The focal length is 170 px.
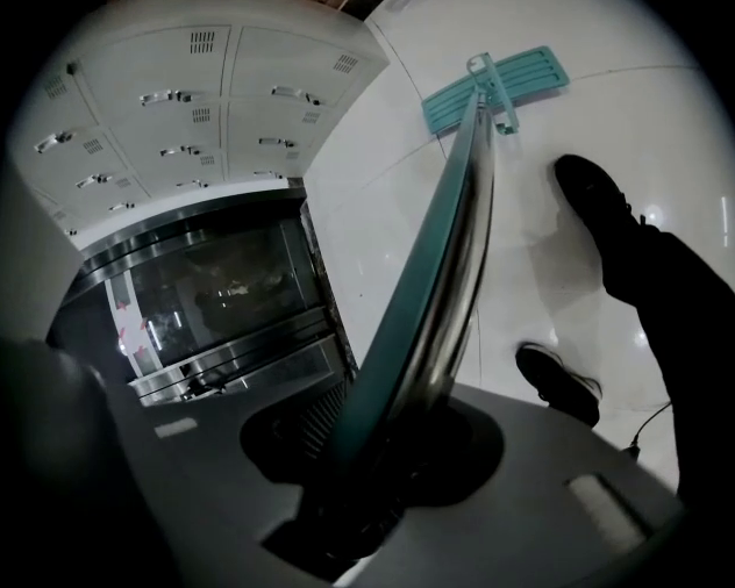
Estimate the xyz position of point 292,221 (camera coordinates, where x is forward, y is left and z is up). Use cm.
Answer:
(117.1, 55.1, 53.0)

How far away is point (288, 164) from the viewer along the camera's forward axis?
0.795m

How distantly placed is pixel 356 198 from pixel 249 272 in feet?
2.806

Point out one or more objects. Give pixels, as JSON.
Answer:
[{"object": "mop pole", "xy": [452, 234]}]

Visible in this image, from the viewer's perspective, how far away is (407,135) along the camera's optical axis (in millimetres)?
396

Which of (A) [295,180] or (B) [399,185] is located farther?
(A) [295,180]

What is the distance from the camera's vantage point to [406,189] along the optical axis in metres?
0.477

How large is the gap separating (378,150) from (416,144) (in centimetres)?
16.3

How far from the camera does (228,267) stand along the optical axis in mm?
950

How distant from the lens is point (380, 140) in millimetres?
471

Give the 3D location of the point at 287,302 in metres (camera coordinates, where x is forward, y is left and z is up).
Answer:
(1.178, 0.562, -0.063)

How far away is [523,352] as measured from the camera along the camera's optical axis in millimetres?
333

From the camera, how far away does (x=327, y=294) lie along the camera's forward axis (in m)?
1.261

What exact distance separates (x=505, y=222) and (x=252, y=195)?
3.824ft

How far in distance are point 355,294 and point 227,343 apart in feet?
2.880

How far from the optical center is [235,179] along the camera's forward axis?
0.733 metres

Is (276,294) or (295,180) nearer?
(295,180)

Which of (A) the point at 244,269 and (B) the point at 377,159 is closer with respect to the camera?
(B) the point at 377,159
